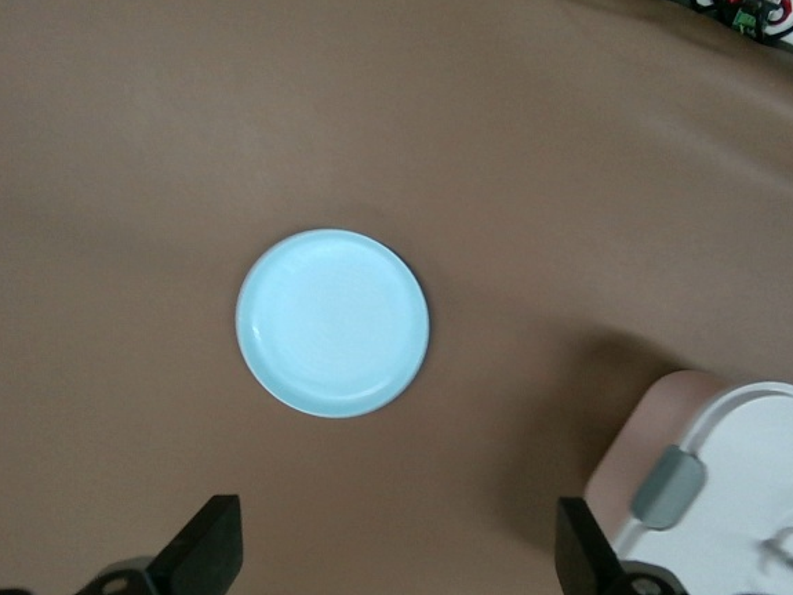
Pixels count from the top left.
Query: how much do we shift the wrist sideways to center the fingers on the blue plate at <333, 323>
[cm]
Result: It comes to 8.9 cm left.
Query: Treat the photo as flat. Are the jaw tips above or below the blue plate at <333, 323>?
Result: The jaw tips appear below the blue plate at <333, 323> in the photo.
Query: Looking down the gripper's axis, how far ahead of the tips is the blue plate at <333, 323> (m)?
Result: Approx. 0.374 m.
